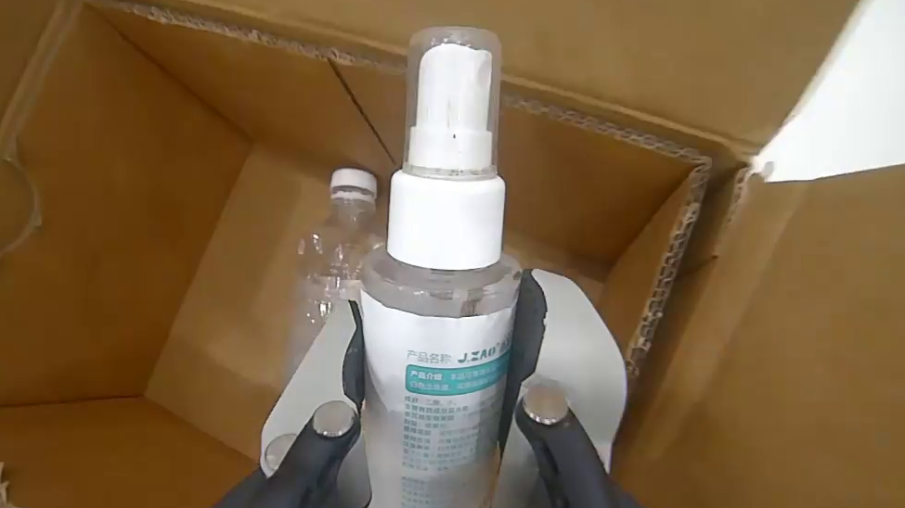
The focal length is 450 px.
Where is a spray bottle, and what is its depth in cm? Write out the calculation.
Location: (441, 285)
Edges: (361, 300), (515, 300)
Span in pixels = 515 - 361 = 154 px
True span ≈ 3.4 cm
Depth = focal length × true span / span in pixels = 450 × 3.4 / 154 = 9.9 cm
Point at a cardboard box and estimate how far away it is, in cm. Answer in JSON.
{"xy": [98, 173], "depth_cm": 24.9}
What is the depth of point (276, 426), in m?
0.086
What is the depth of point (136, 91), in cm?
25.0
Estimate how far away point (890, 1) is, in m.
0.264
